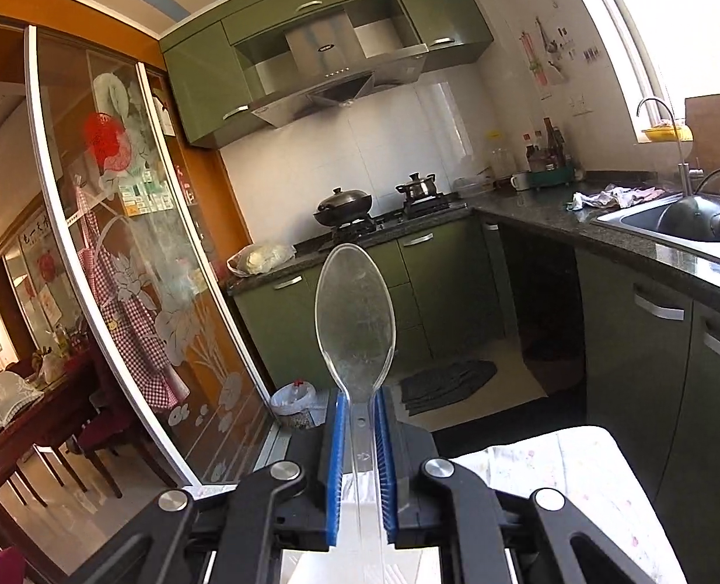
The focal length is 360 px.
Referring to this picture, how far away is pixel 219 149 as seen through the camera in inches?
82.83

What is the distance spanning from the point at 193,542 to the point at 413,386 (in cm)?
184.4

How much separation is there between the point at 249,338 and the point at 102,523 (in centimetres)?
145.8

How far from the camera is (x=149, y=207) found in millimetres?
1325

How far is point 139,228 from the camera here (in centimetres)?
123.5

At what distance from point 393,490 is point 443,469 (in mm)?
13

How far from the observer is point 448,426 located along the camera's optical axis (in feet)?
4.715

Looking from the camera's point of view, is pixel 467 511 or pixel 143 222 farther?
pixel 143 222

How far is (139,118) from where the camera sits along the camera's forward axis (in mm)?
1343

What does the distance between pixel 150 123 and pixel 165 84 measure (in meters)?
0.422

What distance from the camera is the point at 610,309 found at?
0.635 metres

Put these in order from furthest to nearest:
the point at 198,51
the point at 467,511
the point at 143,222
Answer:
the point at 198,51 > the point at 143,222 > the point at 467,511

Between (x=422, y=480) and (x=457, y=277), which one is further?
(x=457, y=277)

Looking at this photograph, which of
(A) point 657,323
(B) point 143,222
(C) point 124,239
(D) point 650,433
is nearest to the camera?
(A) point 657,323

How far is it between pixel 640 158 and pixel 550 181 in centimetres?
50.9

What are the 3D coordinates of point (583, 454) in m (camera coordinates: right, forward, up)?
(0.225, 0.282, -0.158)

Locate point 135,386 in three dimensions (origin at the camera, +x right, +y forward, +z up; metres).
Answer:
(-0.717, 0.959, -0.292)

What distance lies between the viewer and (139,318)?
1102 millimetres

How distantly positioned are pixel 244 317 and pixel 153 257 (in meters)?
0.640

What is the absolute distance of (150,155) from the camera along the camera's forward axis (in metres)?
1.396

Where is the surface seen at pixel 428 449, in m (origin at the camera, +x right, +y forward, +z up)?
(0.018, 0.087, -0.041)

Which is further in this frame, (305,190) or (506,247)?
(305,190)

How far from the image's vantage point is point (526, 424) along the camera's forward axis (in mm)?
1237
